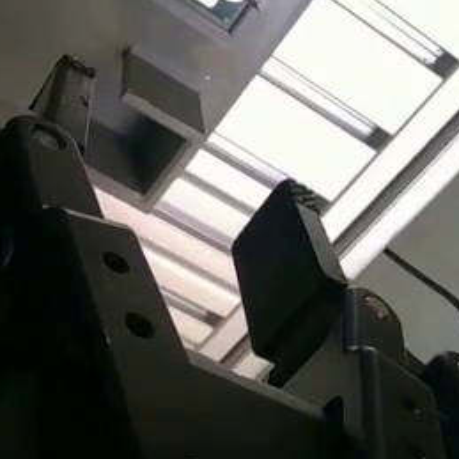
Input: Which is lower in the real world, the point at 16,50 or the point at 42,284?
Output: The point at 16,50 is lower.
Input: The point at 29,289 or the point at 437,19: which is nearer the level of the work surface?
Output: It's the point at 437,19.
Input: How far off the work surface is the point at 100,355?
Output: It's 20.3cm up.
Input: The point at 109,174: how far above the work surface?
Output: It's 3.8cm up.
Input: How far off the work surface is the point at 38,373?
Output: Its height is 19.9cm.
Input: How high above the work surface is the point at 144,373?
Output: It's 20.5cm up.
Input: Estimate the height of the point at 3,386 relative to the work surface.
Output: Its height is 20.3cm.
